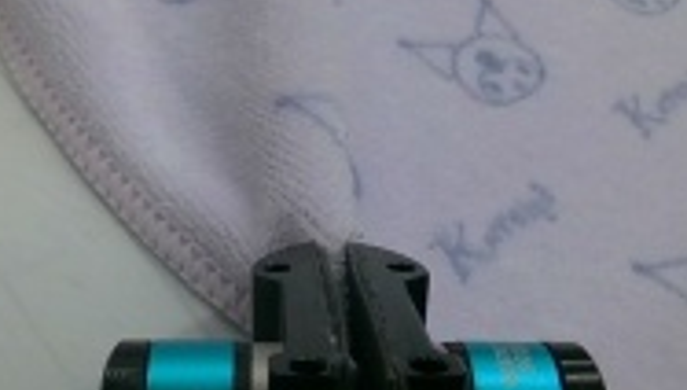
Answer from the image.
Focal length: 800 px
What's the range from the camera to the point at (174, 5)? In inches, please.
6.0

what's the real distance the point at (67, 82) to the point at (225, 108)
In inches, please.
1.0

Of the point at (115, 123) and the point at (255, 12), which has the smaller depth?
point at (115, 123)

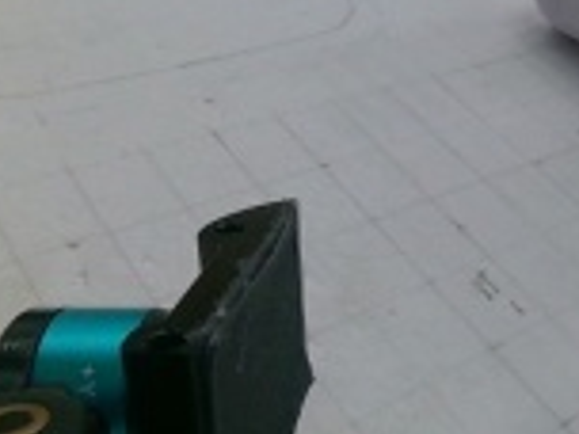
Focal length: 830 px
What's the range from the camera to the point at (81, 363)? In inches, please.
3.3

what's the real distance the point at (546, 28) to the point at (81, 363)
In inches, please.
10.4

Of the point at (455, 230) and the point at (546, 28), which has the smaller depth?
point at (455, 230)

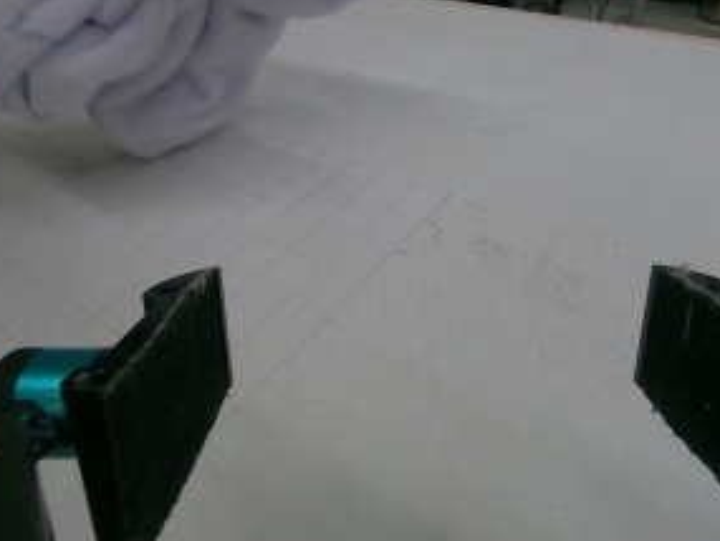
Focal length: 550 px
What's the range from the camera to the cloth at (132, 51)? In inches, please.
9.2

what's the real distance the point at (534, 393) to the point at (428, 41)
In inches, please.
12.5

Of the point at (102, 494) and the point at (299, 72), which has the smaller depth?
point at (102, 494)

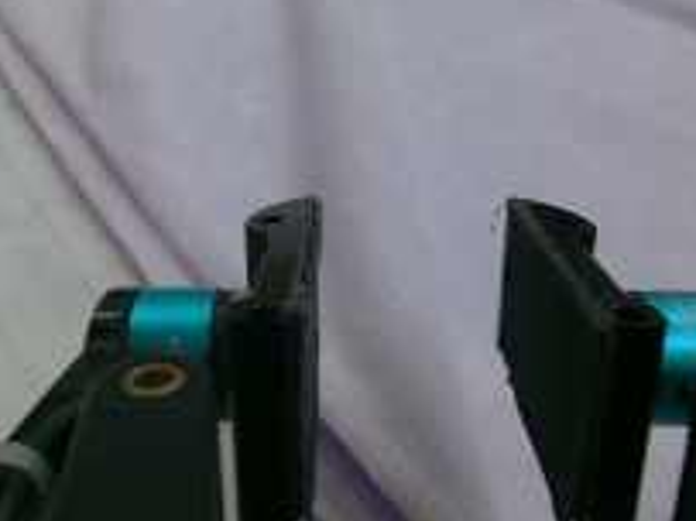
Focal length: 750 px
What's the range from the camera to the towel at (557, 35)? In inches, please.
11.6

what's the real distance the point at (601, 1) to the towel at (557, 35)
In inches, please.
2.0

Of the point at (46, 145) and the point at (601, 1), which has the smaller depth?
point at (46, 145)

